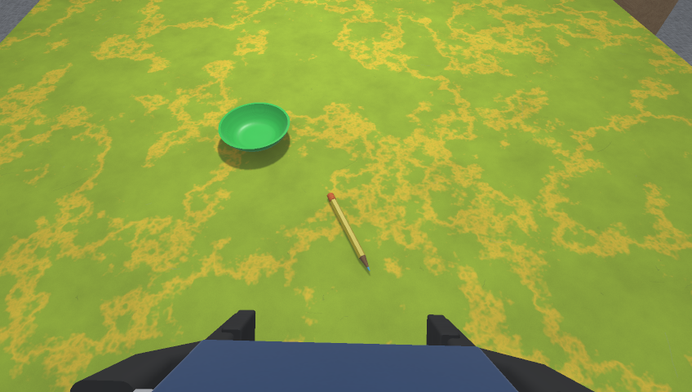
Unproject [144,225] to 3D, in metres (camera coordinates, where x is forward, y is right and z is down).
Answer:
(0.422, -0.225, 0.033)

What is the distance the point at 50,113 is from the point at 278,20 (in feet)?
1.338

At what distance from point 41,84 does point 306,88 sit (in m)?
0.417

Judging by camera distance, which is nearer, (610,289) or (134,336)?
(134,336)

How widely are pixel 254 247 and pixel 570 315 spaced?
0.318 metres

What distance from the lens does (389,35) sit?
2.235 feet

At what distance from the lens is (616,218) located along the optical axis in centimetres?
42.4

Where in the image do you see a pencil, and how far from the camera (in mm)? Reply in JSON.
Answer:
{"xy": [348, 229], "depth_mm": 408}

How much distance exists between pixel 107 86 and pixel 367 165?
435 mm

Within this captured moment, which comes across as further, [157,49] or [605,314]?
[157,49]

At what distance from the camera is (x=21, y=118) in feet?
1.775

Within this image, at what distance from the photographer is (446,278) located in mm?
379

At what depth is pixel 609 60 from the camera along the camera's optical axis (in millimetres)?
627

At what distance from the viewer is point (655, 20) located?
1792mm

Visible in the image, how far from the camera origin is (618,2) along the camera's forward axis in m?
1.820

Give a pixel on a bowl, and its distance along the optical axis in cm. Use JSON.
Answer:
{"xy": [254, 126], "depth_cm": 52.0}

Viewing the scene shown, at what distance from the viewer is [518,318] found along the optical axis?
35.3 centimetres

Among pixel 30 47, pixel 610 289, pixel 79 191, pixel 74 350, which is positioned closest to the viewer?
pixel 74 350

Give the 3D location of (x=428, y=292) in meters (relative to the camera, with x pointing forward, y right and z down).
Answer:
(0.370, 0.080, 0.095)
